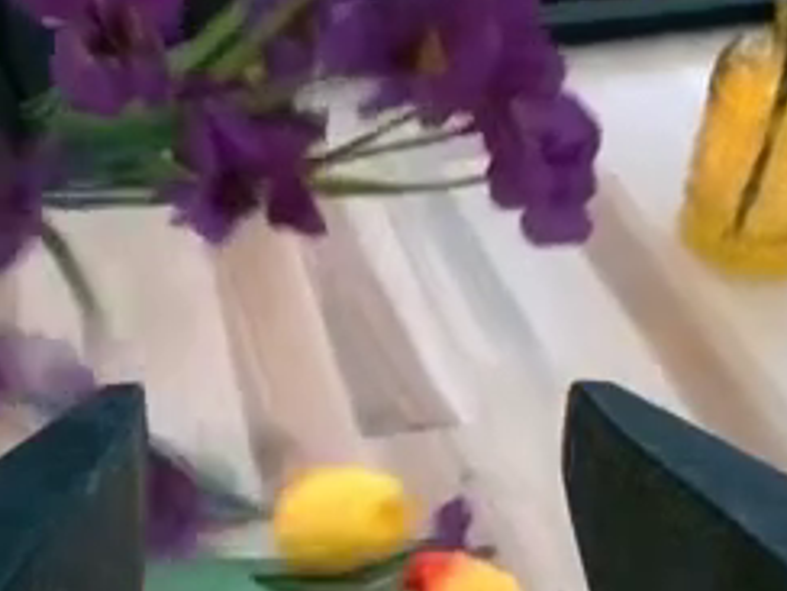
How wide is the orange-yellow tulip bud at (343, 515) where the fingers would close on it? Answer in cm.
5.0 cm
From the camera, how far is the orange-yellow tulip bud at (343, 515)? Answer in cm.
35.1 cm
